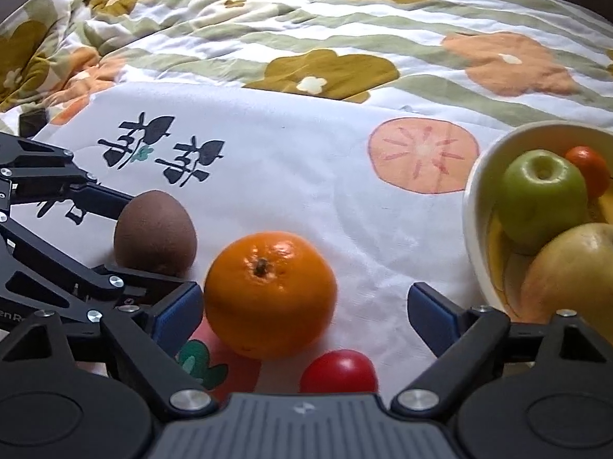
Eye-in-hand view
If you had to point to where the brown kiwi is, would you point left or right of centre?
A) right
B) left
B)
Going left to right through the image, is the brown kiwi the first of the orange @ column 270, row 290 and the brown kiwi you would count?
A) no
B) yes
B)
